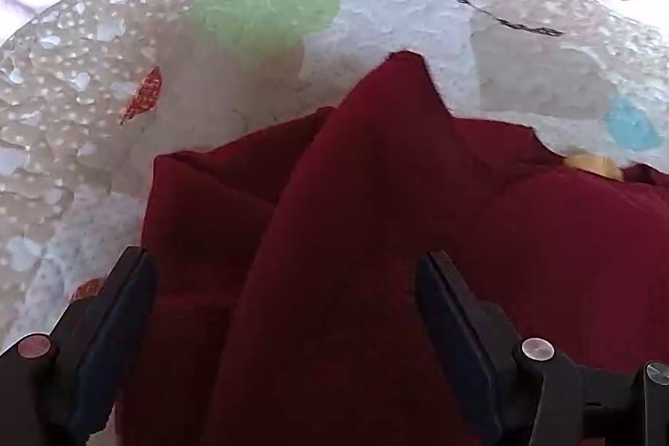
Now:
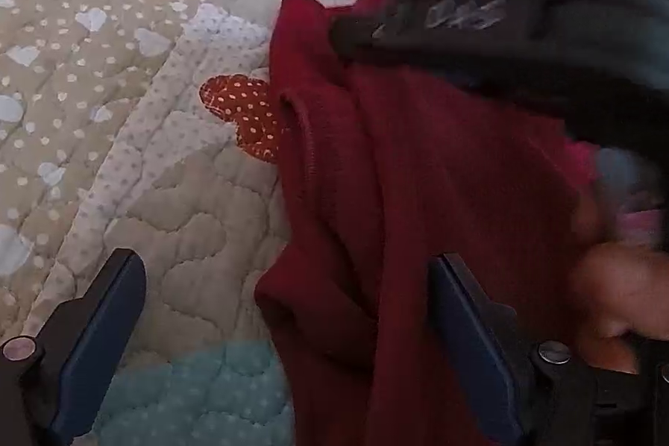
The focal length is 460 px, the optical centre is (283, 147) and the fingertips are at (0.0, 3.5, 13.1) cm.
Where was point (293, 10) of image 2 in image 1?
[164, 179]
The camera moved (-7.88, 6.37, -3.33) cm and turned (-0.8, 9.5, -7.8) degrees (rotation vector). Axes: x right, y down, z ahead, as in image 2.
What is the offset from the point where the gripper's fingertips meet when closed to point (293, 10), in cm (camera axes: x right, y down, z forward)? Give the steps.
Match in image 1: (164, 179)
Lens distortion: small
Corrected for the turn = (164, 179) rotated by (0.8, -9.5, 7.8) degrees = (75, 151)
Disparity in x = 75 − 293 = -218 px
Pixels from centre = 75 − 283 = -208 px
Depth = (focal length × move right − pixels from centre × move ahead) ÷ disparity = (460 × (-7.88) − (-208) × (-3.33)) ÷ (-218) = (-3624.8 − 692.64) ÷ (-218) = -4317.44 ÷ (-218) = 19.8 cm
Right of the camera ≈ 0.4 cm
Down from the camera ≈ -6.1 cm
From the fingertips = (right, down, depth) − fingertips = (0.4, -6.1, 19.8) − (0.0, 3.5, 13.1) = (0.4, -9.6, 6.7) cm
Is that point where the fingertips would close? no
